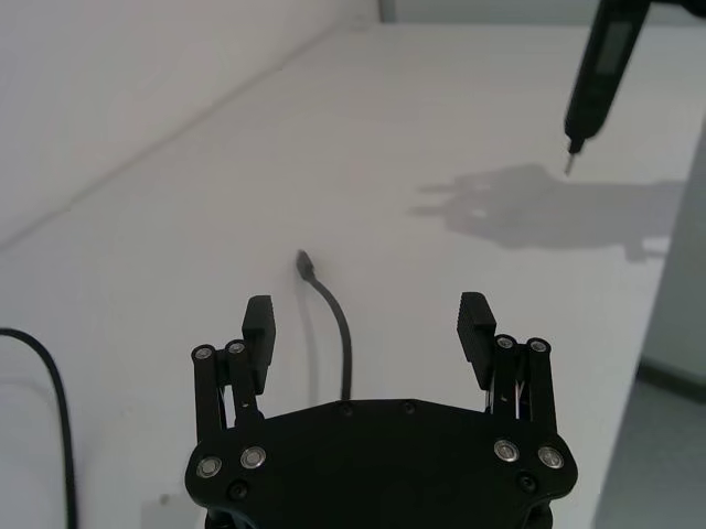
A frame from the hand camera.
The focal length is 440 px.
Operator: Where along the depth axis is the spot at pixel (215, 233), counting from the camera, in cm?
Robot: About 39.3 centimeters
Operator: The spot at pixel (416, 421) and the spot at pixel (109, 501): which is further from the camera?
Robot: The spot at pixel (109, 501)
Operator: Of the two, the spot at pixel (44, 81) and the spot at pixel (397, 420), which one is farther back?
Robot: The spot at pixel (44, 81)
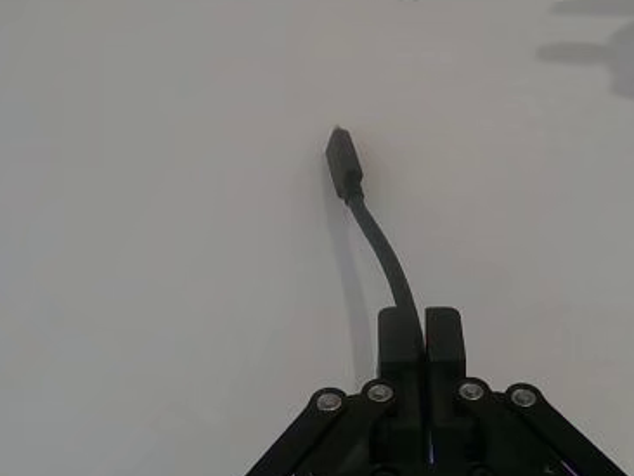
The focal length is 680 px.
Operator: Where along the depth axis is the plug @ (343, 161), counting from the camera, in cm?
Robot: About 25.7 centimeters
Operator: The spot at pixel (336, 231) and the spot at pixel (511, 428): which is further from the camera?
Robot: The spot at pixel (336, 231)
Operator: Of the two, the spot at pixel (120, 288) and the spot at pixel (520, 298), which one is farther back?
Robot: The spot at pixel (120, 288)
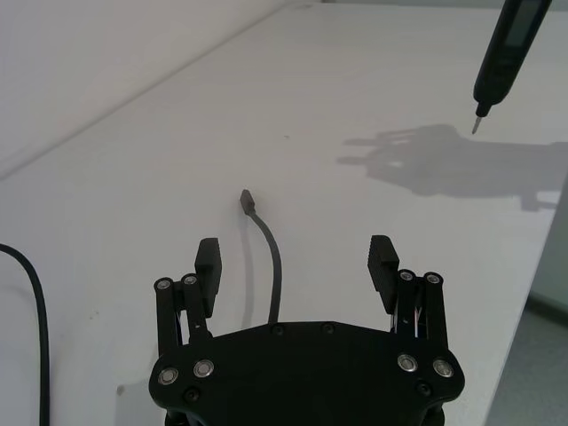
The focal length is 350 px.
Operator: Where along the depth axis is the plug @ (247, 201), counting from the camera, in cm?
Robot: About 33.3 centimeters
Operator: The spot at pixel (540, 314) and the spot at pixel (408, 309): which is further from the camera?
Robot: The spot at pixel (540, 314)
Operator: Of the two, the spot at pixel (25, 395) and the spot at pixel (127, 73), which one is farther back?
Robot: The spot at pixel (127, 73)
